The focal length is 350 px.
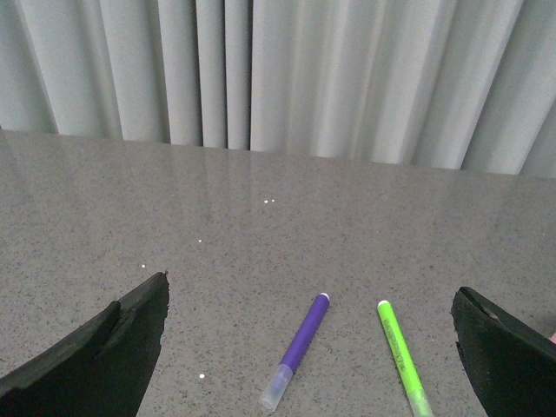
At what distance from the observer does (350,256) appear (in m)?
0.445

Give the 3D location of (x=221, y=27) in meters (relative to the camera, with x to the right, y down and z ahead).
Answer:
(-0.094, -0.312, 0.577)

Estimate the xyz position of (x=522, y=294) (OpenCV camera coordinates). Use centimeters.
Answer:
(28.7, 9.6, 40.3)

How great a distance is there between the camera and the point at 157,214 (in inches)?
19.97

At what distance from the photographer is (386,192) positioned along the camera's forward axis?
1.935 feet

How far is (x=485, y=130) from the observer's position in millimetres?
672

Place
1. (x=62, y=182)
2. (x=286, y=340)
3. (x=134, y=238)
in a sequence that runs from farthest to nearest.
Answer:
(x=62, y=182) > (x=134, y=238) > (x=286, y=340)

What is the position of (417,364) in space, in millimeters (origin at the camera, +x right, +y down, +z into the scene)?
(131, 141, 321)

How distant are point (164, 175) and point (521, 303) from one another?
550 millimetres

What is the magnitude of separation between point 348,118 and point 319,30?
16.5 cm

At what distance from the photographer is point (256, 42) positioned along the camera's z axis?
58.0 cm

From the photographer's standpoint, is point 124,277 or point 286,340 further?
point 124,277

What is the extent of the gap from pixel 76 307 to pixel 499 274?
0.494m

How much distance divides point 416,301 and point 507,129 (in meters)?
0.464

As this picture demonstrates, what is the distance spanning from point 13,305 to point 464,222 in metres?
0.589

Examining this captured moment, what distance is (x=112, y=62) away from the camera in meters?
0.615

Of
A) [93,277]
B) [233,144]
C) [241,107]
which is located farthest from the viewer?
[233,144]

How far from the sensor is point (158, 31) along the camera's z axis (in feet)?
2.022

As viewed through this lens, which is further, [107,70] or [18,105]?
[18,105]

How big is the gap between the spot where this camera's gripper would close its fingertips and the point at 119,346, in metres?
0.052

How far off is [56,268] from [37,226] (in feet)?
0.354

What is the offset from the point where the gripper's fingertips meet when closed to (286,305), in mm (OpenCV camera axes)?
(1, 78, 273)

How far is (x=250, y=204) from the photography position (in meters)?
0.538

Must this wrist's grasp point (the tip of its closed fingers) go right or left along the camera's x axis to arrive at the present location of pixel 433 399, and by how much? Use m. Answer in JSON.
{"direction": "right", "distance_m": 0.125}

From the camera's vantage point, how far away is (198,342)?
331 mm

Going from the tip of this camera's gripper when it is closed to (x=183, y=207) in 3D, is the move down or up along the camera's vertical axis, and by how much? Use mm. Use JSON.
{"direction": "up", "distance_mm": 31}

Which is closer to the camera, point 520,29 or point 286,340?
point 286,340
